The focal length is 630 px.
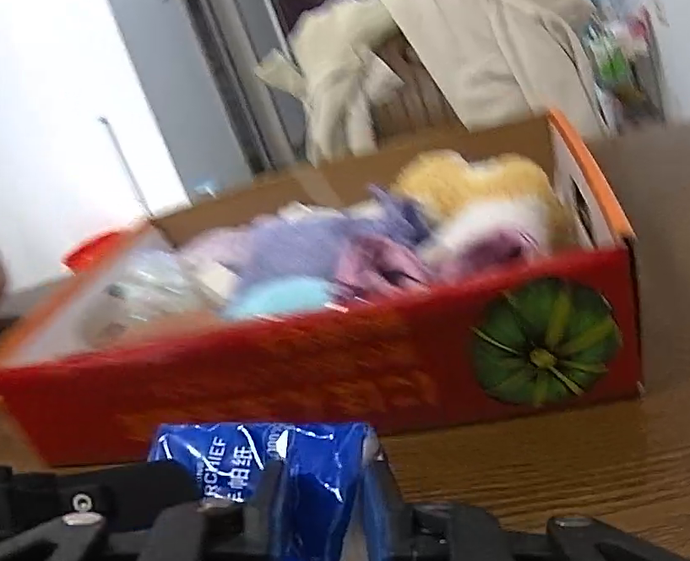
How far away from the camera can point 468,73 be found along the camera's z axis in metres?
0.954

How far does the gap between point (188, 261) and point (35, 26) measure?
2649 millimetres

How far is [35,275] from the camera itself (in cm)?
308.5

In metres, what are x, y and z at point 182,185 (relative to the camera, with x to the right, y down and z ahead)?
(-0.722, -0.429, 2.722)

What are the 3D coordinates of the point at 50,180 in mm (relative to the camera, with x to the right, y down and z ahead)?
(-1428, -508, 2806)

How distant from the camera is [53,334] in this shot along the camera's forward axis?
34.6 cm

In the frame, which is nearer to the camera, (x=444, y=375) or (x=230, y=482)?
(x=230, y=482)

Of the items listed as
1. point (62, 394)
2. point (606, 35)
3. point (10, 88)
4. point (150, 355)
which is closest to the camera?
point (150, 355)

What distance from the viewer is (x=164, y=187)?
2745mm

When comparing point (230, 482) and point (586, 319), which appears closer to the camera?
point (230, 482)

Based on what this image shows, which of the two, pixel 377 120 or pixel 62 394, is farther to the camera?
pixel 377 120

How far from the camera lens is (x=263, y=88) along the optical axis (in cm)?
387.8

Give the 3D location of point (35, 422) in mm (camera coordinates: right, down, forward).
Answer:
(-162, 72, 296)

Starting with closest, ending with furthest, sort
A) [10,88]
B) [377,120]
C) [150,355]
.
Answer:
1. [150,355]
2. [377,120]
3. [10,88]

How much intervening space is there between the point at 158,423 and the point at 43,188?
116.51 inches

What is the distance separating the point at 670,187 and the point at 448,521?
14.47 inches

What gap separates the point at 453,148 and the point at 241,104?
3.470 meters

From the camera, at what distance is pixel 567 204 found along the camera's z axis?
0.362 meters

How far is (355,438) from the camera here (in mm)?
136

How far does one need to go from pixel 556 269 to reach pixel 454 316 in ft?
0.130

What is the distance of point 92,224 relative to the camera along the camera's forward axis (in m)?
2.884

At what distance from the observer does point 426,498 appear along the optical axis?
217 millimetres

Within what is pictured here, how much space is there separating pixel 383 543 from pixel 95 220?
120.30 inches
